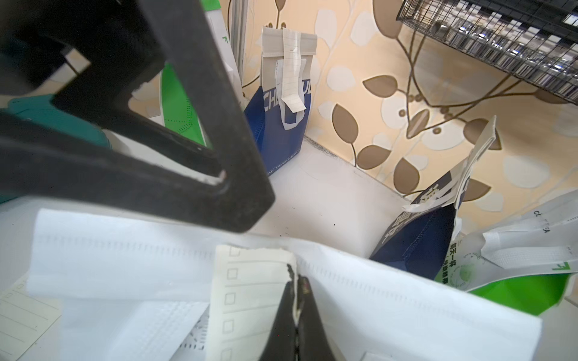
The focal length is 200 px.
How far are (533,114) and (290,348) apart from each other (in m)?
0.598

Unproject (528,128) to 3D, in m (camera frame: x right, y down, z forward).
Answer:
(0.472, -0.090, 0.406)

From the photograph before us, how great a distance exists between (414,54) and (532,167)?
1.098ft

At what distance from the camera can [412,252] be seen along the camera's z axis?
0.316 meters

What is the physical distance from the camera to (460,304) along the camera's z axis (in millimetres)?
98

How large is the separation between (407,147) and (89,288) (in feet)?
1.991

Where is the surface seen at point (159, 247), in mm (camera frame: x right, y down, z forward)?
(-63, 31, 94)

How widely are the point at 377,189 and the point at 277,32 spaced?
43.0 cm

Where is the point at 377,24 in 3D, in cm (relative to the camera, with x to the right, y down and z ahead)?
(19.3, -32.7, 46.6)

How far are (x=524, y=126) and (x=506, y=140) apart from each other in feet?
0.115

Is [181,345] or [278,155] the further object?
[278,155]

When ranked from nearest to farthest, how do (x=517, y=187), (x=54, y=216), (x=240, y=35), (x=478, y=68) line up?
(x=54, y=216), (x=478, y=68), (x=517, y=187), (x=240, y=35)

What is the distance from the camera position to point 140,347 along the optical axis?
0.106 metres

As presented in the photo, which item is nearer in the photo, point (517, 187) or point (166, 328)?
point (166, 328)

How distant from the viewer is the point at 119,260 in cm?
9.1

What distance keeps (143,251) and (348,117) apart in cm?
57.8

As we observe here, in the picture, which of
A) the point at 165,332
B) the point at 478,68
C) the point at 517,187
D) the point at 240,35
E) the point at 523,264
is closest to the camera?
the point at 165,332

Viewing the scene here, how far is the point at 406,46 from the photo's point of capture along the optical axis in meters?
0.453

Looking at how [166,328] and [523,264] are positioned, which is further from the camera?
[523,264]

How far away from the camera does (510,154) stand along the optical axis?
0.435 m

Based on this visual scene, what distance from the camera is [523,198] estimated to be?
454mm

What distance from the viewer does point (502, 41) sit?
0.275m

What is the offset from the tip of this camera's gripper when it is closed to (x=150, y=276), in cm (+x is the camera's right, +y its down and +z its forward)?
(-6.9, -0.6, 0.2)

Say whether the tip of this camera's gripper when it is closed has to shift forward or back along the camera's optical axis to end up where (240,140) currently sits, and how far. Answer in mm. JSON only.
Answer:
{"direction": "back", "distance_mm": 37}

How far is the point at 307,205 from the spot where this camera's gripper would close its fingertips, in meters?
0.360

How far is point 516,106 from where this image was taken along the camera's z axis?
401 mm

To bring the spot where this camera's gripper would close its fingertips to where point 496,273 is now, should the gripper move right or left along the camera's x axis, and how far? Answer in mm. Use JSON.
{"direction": "right", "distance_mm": 287}
